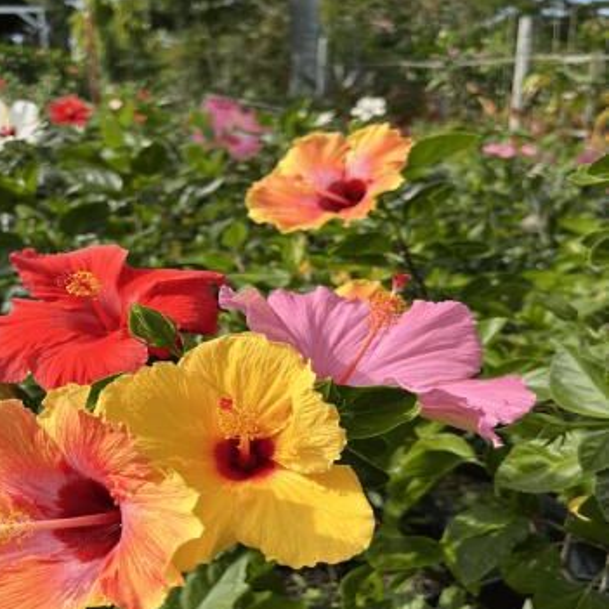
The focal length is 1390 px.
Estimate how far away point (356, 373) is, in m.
0.686
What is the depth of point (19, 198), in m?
1.318
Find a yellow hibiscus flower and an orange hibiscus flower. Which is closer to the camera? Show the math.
Yellow hibiscus flower: at (248, 451), depth ~ 62.1 cm
Orange hibiscus flower: at (330, 179), depth ~ 100.5 cm
Comparison: 62.1 < 100.5
Answer: yellow hibiscus flower
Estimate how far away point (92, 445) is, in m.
0.605
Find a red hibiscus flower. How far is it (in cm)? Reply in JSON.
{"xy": [91, 314], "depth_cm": 73.5}
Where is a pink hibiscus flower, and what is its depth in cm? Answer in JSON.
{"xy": [392, 347], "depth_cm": 69.2}
